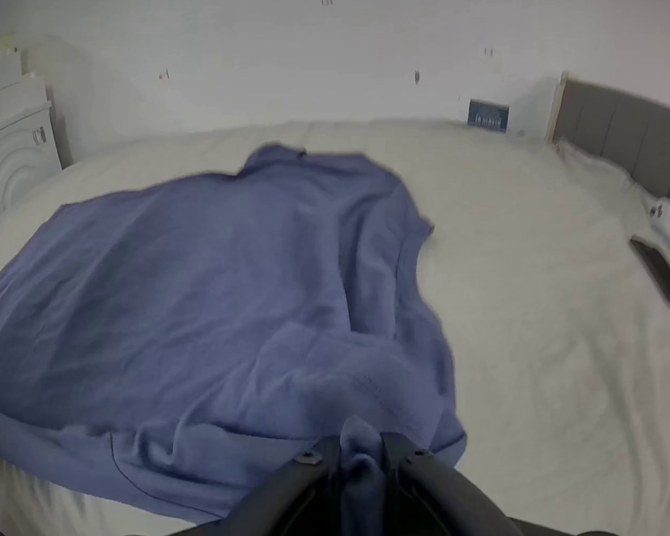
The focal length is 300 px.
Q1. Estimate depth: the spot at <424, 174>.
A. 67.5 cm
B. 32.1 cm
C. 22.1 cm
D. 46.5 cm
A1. D

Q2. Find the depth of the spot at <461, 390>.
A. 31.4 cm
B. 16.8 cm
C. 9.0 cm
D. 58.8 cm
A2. B

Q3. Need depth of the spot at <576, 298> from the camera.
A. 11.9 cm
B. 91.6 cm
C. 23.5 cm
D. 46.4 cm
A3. C

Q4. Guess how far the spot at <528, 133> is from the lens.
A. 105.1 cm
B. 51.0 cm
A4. A

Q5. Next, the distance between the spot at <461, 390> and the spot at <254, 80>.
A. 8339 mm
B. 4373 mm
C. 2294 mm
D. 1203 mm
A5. D

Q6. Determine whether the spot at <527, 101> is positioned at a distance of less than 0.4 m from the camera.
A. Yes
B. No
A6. B

